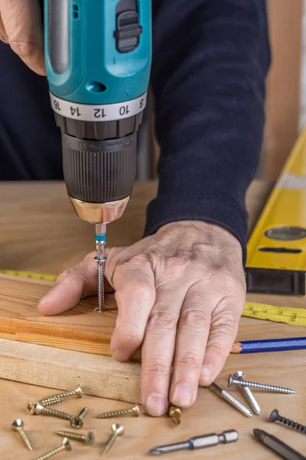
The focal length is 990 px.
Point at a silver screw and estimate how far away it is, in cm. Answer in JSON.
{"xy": [259, 386], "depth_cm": 59.5}
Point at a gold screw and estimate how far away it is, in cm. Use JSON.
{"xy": [47, 411], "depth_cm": 57.8}
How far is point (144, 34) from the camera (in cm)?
55.2
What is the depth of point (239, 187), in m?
0.764
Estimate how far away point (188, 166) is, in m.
0.758
